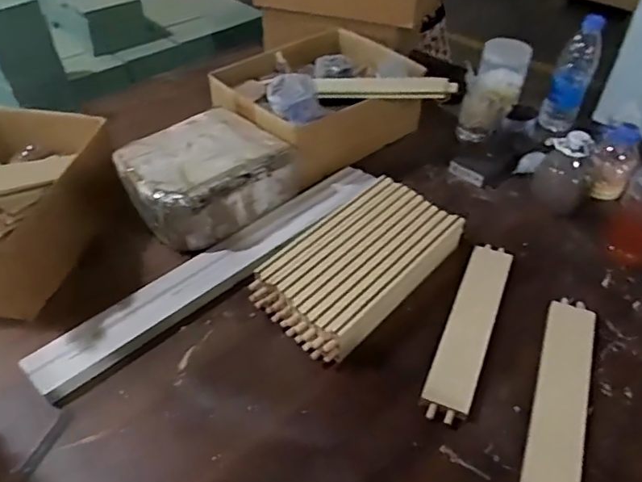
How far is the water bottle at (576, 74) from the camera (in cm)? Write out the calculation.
Edges: (598, 14), (549, 132)
True size ≈ 24.0 cm
Size in pixels = √((598 − 549)² + (132 − 14)²) = 128 px
Focal length ≈ 560 px
Distance from the camera = focal length × true size / size in pixels = 560 × 24.0 / 128 = 105.0 cm
